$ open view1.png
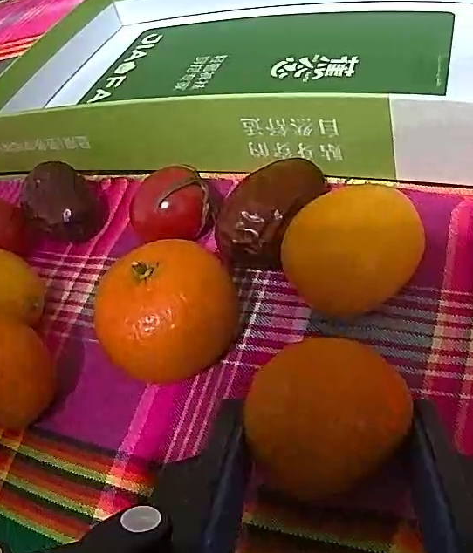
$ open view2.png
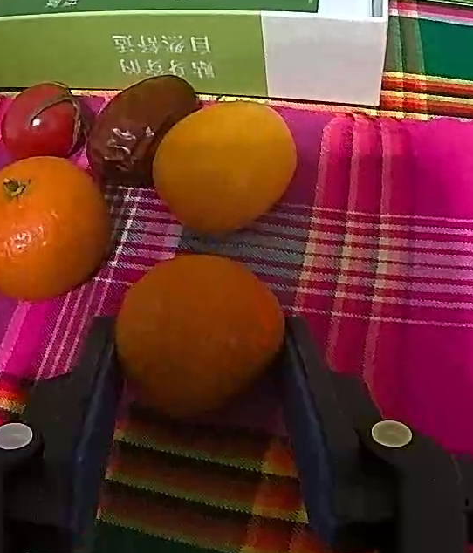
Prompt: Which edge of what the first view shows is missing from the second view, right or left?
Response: Left.

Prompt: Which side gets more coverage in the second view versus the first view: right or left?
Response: Right.

